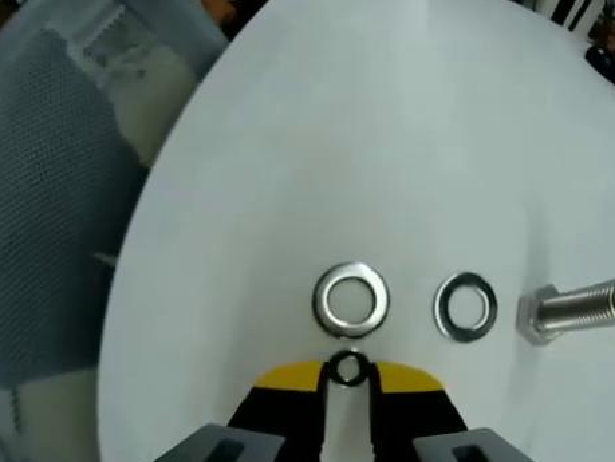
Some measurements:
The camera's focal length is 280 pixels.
- Q: distance between pixel 359,122 and pixel 465,31?
1: 15.7 in 2: 7.0 in 3: 10.5 in
- 2
- Need to know the nearer one: pixel 288,118 or pixel 454,344.
1: pixel 454,344 2: pixel 288,118
- 1
- the camera and pixel 304,123 more than 9 in apart?
1: No 2: Yes
- 1
- Taking depth into account, what's the distance between pixel 288,118 and pixel 304,123 (inches)?
- 0.5 in.
- Taking depth into account, what's the distance between pixel 370,196 and pixel 454,344?
1: 35.0 in 2: 3.4 in 3: 7.4 in 4: 16.1 in
- 2
- closer one? pixel 465,31 / pixel 370,196
1: pixel 370,196 2: pixel 465,31
- 1
